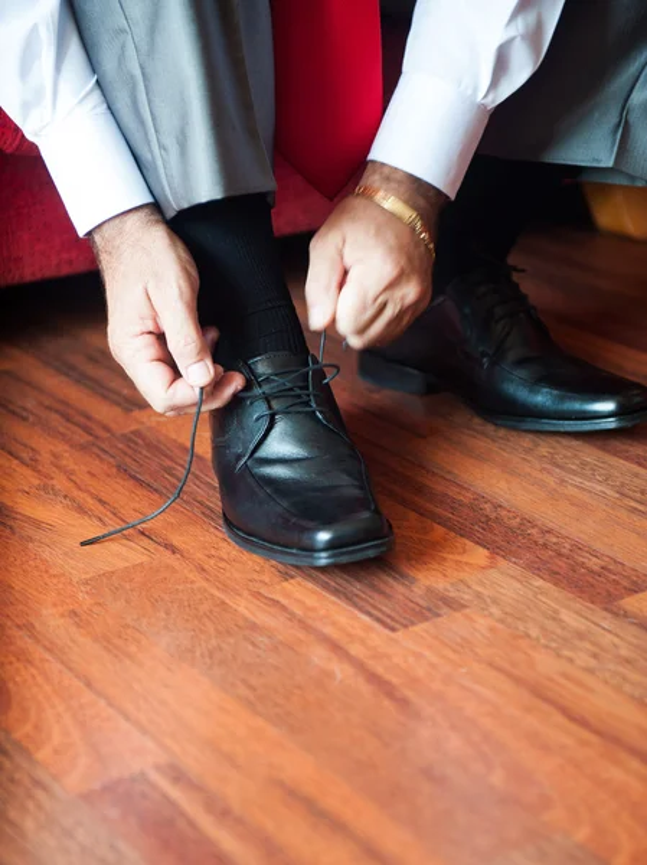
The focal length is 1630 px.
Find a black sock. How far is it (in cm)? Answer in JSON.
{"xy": [241, 277], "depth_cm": 139.9}
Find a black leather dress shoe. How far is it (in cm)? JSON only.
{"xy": [294, 469], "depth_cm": 136.9}
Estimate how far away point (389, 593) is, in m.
1.31
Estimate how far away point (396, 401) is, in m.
1.69
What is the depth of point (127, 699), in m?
1.19
